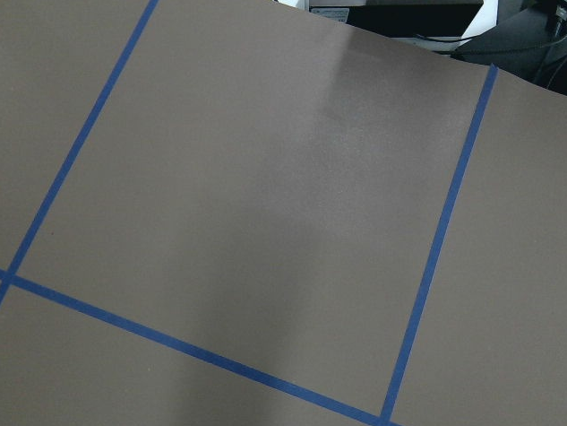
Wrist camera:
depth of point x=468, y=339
41.6 cm.
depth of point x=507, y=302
42.4 cm.
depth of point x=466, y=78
47.6 cm.
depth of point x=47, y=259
43.0 cm.
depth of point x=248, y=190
44.6 cm.
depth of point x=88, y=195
44.4 cm.
